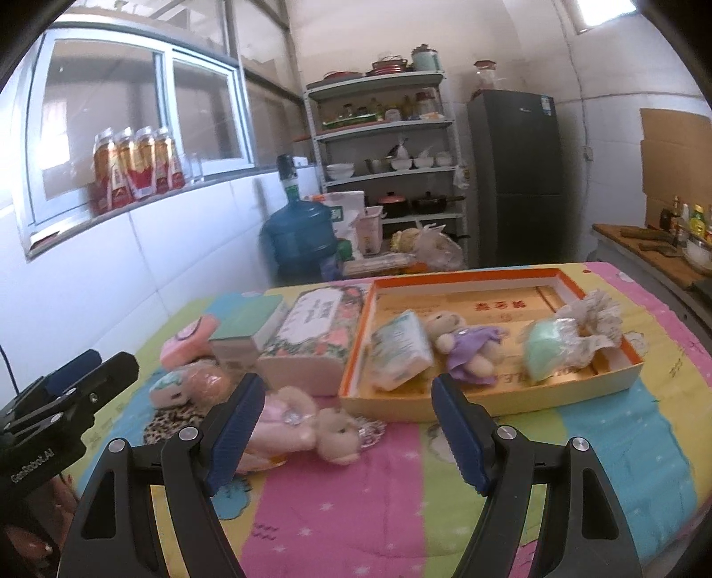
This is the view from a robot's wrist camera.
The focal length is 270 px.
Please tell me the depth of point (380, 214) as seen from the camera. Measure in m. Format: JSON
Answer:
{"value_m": 1.471}
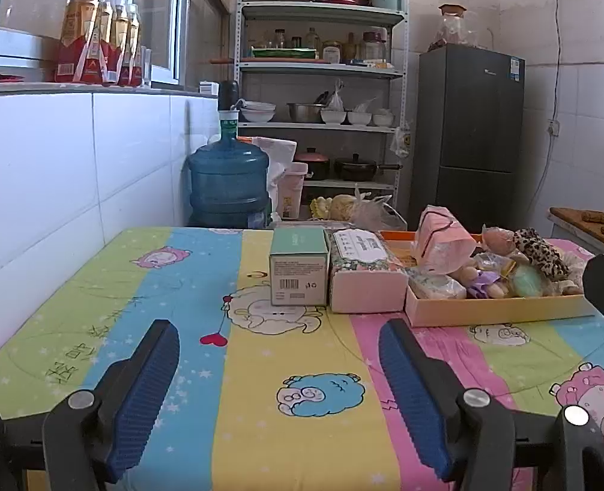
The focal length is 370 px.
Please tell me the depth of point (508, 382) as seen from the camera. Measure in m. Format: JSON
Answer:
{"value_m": 0.293}
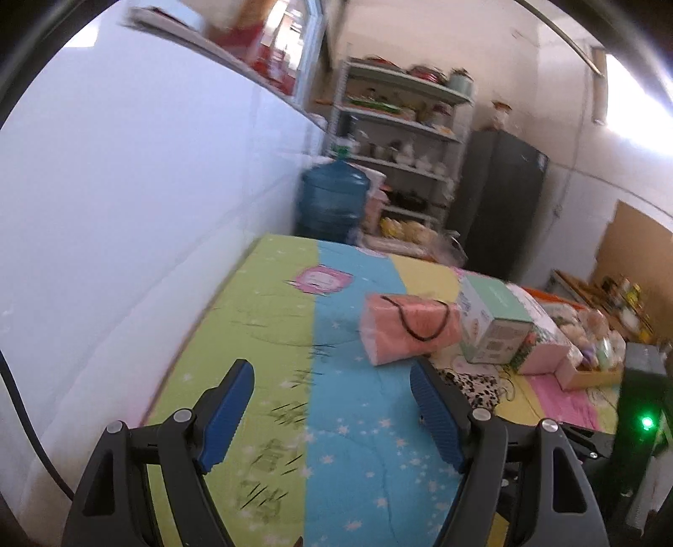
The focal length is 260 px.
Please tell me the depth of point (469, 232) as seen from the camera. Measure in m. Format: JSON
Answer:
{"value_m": 1.752}
